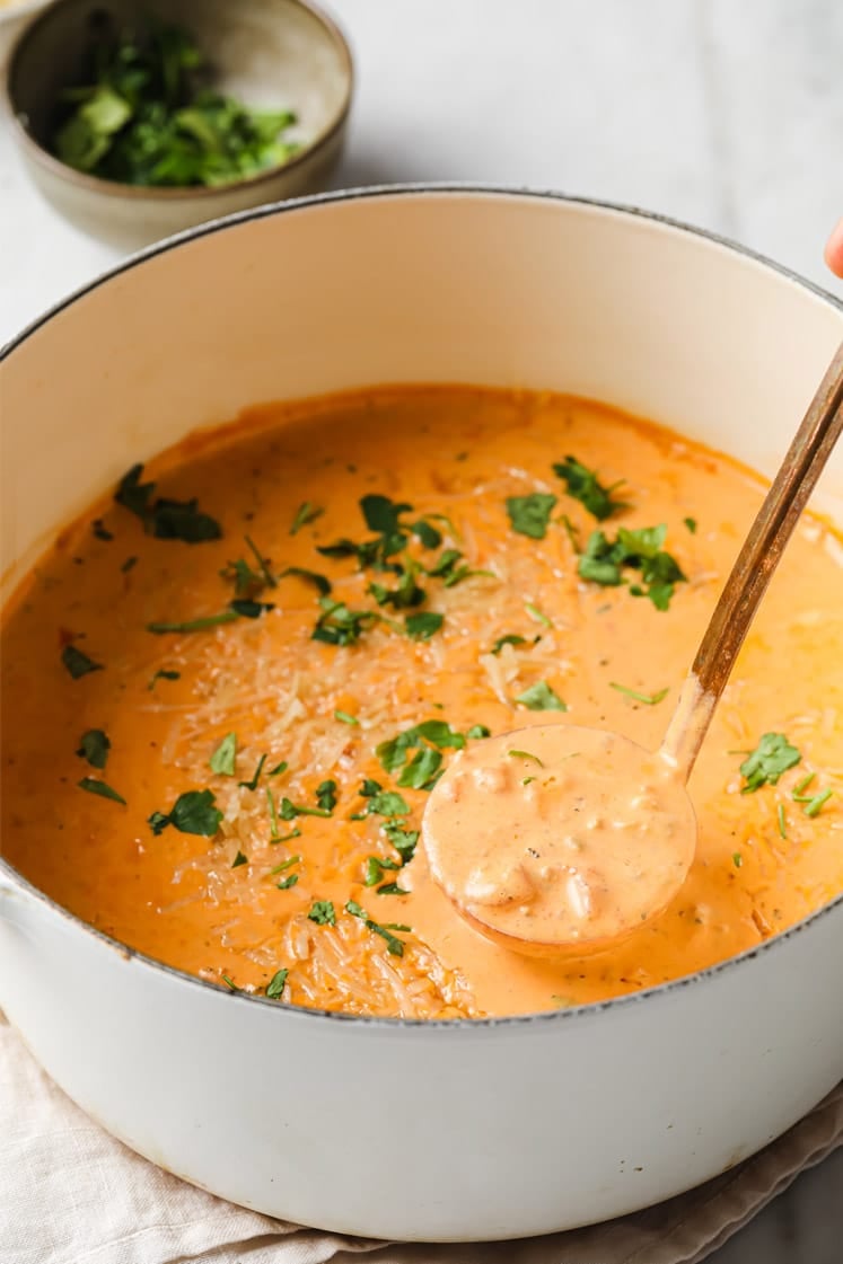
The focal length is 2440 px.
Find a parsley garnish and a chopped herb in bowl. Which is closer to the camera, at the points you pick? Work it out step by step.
Parsley garnish: at (165, 512), depth ≈ 73.4 cm
Chopped herb in bowl: at (163, 115), depth ≈ 83.2 cm
Depths: 73.4 < 83.2
Answer: parsley garnish
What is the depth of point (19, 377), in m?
0.681
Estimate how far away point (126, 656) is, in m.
0.697
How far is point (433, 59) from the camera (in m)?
0.912
